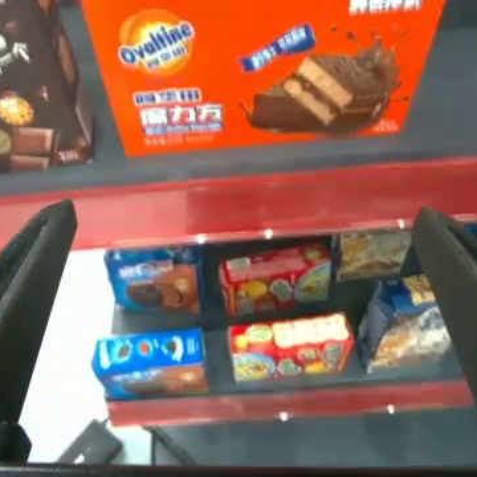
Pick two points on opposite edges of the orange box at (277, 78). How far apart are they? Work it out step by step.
Physical size ≈ 17.0 cm
Endpoints: (104, 78), (419, 78)
Size in the image = 419 - 104 = 315 px
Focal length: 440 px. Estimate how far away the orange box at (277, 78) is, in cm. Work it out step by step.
Depth = focal length × physical size / size in the image = 440 × 17.0 / 315 = 23.7 cm
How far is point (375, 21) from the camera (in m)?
0.210
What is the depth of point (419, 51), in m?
0.223
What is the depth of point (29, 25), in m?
0.202
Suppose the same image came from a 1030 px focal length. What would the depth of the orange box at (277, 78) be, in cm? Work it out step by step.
Depth = focal length × physical size / size in the image = 1030 × 17.0 / 315 = 55.6 cm
